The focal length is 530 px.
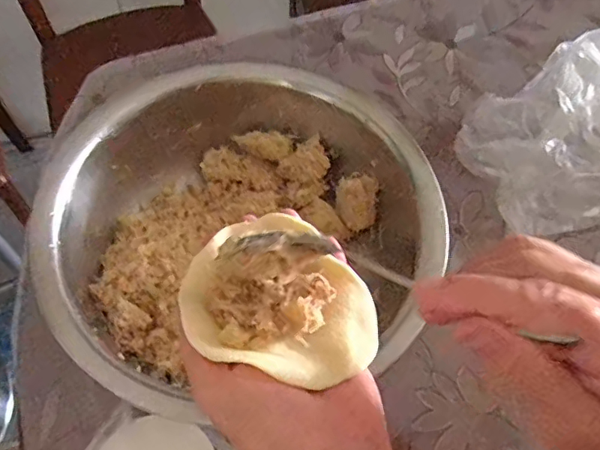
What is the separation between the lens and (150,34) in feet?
4.143

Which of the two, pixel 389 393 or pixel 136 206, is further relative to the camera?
pixel 136 206

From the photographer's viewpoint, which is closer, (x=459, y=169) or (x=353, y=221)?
(x=353, y=221)

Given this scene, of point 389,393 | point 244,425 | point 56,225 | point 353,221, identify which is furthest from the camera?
point 353,221

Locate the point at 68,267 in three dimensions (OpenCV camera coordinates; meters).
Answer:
(-0.183, 0.033, 0.407)

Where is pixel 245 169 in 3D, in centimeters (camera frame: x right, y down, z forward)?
(-5.5, -5.7, 53.2)

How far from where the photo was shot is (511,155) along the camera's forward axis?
54.9 cm

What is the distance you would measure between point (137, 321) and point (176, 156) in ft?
0.631

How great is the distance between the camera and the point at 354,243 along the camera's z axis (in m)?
0.518

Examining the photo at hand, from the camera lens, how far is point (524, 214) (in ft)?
1.789

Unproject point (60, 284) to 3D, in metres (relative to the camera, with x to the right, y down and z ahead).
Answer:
(-0.180, 0.045, 0.387)

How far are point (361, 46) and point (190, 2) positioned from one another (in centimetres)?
73.6

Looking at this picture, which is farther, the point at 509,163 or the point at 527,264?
the point at 509,163

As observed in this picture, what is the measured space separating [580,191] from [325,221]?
0.270 m

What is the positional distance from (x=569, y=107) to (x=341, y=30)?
298 millimetres

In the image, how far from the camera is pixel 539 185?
1.805 ft

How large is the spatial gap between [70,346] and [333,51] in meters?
0.486

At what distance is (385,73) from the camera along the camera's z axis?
26.10 inches

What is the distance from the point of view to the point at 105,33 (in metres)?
1.205

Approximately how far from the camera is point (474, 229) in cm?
54.9

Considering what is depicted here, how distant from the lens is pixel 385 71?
665 millimetres

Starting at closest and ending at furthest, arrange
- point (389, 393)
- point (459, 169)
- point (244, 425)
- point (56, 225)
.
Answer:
point (244, 425) → point (56, 225) → point (389, 393) → point (459, 169)

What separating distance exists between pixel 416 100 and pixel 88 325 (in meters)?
0.459
